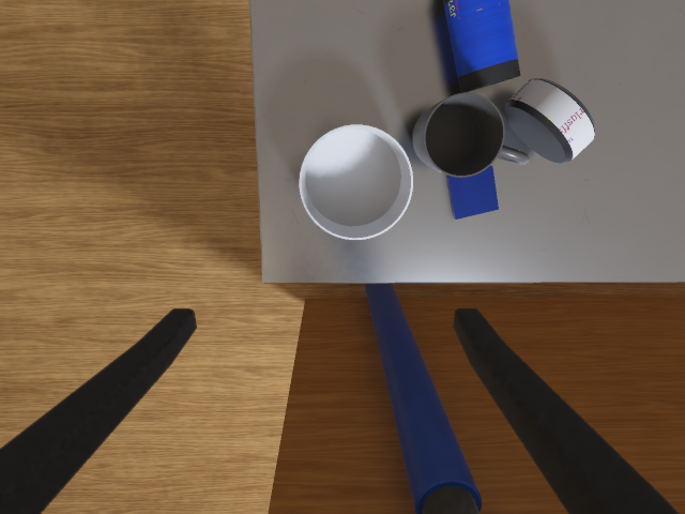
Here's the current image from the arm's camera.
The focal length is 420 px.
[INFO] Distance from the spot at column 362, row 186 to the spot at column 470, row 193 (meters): 0.119
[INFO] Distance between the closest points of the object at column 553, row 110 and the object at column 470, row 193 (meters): 0.040
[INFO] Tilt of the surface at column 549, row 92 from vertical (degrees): 47
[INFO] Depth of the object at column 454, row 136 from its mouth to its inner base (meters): 0.067
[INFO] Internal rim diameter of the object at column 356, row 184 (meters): 0.106
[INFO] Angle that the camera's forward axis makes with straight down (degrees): 15
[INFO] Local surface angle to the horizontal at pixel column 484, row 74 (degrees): 27
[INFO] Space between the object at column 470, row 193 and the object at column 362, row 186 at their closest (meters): 0.049
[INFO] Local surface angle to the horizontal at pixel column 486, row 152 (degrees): 88
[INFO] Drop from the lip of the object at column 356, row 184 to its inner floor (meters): 0.060
